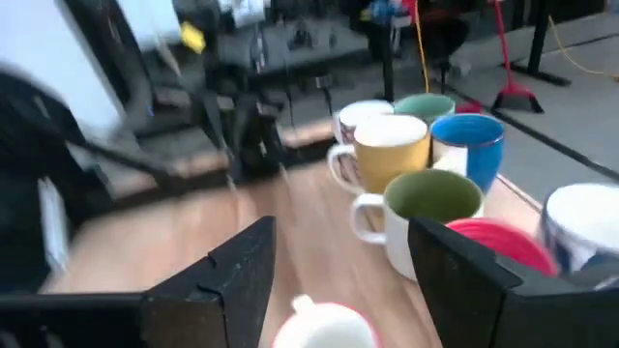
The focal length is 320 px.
> Does nudging the yellow mug @ 390,146 on its left side, as the camera sees it, move it farther or closer, relative to the red mug @ 504,238?
closer
> Would a leftward sideways sweep of the gripper, in the camera's view, be the direction that could clip the red mug @ 504,238?
no
> Suppose you skip the blue-rimmed mug @ 467,133 except when it is nearer the camera than the red mug @ 504,238. Do you skip the blue-rimmed mug @ 467,133?
yes
> Assuming identical actual sizes, which would cover fewer pixels: the red mug @ 504,238 or the blue-rimmed mug @ 467,133?
the blue-rimmed mug
> On a round trip from its current spot to the yellow mug @ 390,146 and back, does the gripper's return leg head left in the camera view?
yes
> If a waterline drawn on the image rose steadily from its bottom edge, which of the red mug @ 504,238 or the blue-rimmed mug @ 467,133 would it reach last?
the blue-rimmed mug
